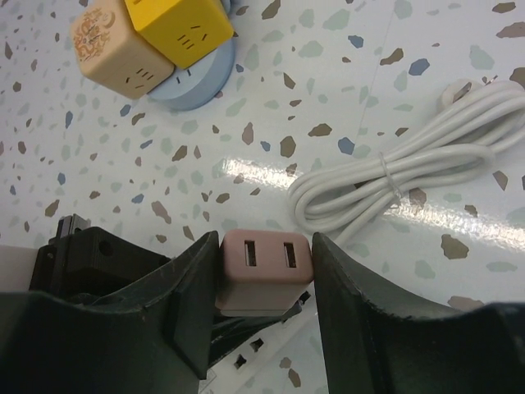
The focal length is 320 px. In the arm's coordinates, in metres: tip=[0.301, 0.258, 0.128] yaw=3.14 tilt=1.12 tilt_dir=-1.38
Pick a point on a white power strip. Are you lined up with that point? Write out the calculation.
White power strip: at (244, 361)
Spot straight below the gripper: (265, 240)
Offset right in the picture ≈ -0.053 m
Offset up in the picture ≈ -0.080 m
Picture right, in the arm's axes = (cos(yaw), sin(yaw)) = (cos(3.14), sin(3.14)) = (-1.000, 0.002)
Picture up, in the arm's axes = (-sin(yaw), cos(yaw)) = (-0.002, -1.000)
Move = offset right × picture right + offset up × picture up = -0.053 × (-1.000, 0.002) + (-0.080) × (-0.002, -1.000) = (0.053, 0.080) m
New position = tip + move = (0.301, 0.258) + (0.053, 0.080) = (0.354, 0.338) m
Length of the move = √(0.053² + 0.080²) = 0.096 m
Lined up (within 0.02 m)? 0.096 ≥ 0.02, so no
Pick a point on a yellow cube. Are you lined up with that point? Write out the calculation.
Yellow cube: at (184, 29)
Spot straight below the gripper: (265, 240)
Offset right in the picture ≈ -0.084 m
Offset up in the picture ≈ 0.170 m
Picture right, in the arm's axes = (cos(yaw), sin(yaw)) = (cos(3.14), sin(3.14)) = (-1.000, 0.002)
Picture up, in the arm's axes = (-sin(yaw), cos(yaw)) = (-0.002, -1.000)
Move = offset right × picture right + offset up × picture up = -0.084 × (-1.000, 0.002) + 0.170 × (-0.002, -1.000) = (0.084, -0.170) m
New position = tip + move = (0.301, 0.258) + (0.084, -0.170) = (0.385, 0.088) m
Length of the move = √(0.084² + (-0.170)²) = 0.190 m
Lined up (within 0.02 m)? 0.190 ≥ 0.02, so no
